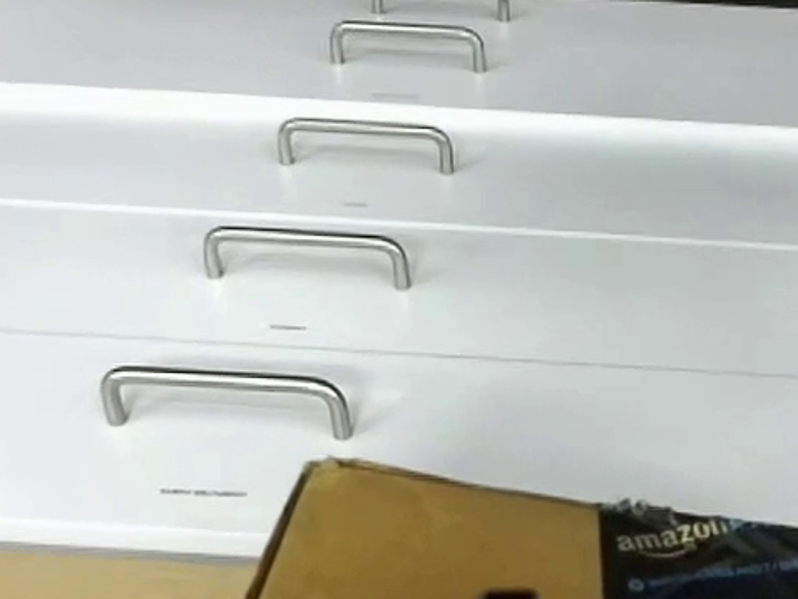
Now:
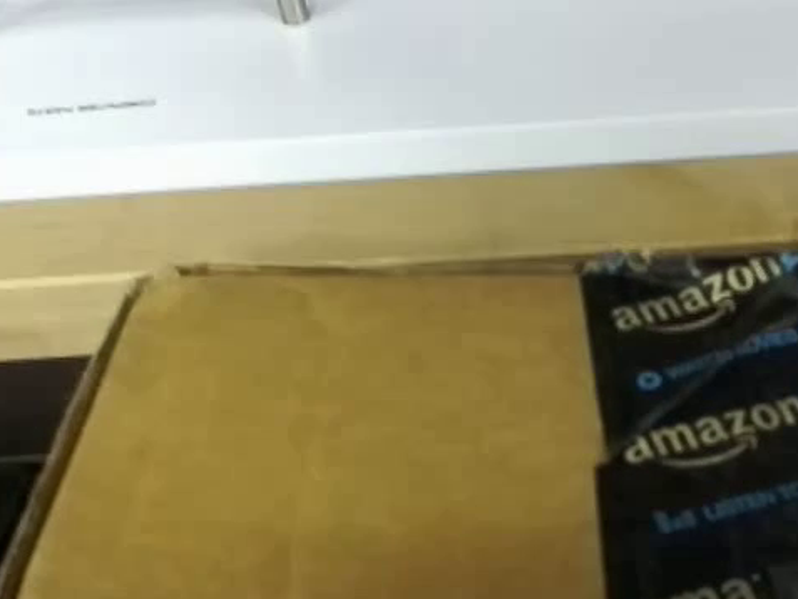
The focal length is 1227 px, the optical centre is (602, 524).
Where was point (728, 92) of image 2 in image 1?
hidden
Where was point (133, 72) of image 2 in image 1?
[231, 466]
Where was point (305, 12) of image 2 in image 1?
[350, 431]
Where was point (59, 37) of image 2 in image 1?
[182, 427]
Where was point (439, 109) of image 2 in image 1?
hidden
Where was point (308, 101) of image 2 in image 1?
hidden
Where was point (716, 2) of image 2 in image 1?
[621, 461]
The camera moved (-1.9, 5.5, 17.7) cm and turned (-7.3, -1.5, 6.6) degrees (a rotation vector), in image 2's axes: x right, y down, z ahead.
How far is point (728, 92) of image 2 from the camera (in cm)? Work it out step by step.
Match in image 1: hidden, so can't triangulate
Depth by eye ≈ 31.8 cm
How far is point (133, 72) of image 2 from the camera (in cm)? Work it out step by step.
Match in image 1: (231, 466)
Lens distortion: small
With the camera's turn undone = (231, 466) rotated by (7.3, 1.5, -6.6) degrees = (248, 351)
Shift in y = 351 - 72 = 279 px
Pixels from centre = 351 - 524 = -173 px
Depth = (focal length · move down - pixels from centre · move ahead) / shift = (1227 · 5.5 - (-173) · 17.7) / 279 = (6748.5 - (-3062.1)) / 279 = 9810.6 / 279 = 35.2 cm
